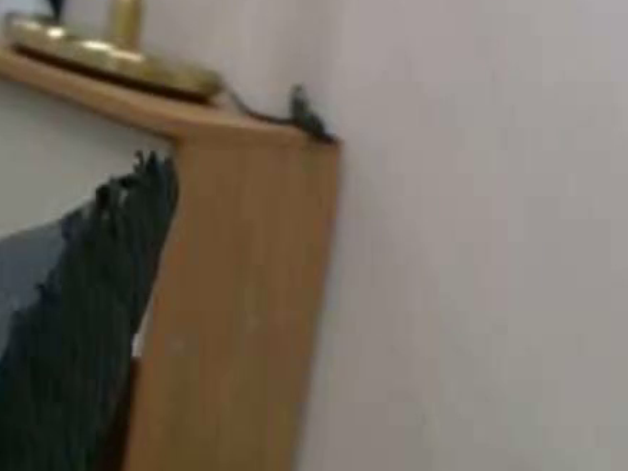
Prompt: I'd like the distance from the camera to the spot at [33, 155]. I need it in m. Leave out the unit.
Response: 0.67

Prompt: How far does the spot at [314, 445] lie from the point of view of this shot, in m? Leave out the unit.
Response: 0.92

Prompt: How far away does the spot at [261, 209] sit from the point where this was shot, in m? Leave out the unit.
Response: 0.74

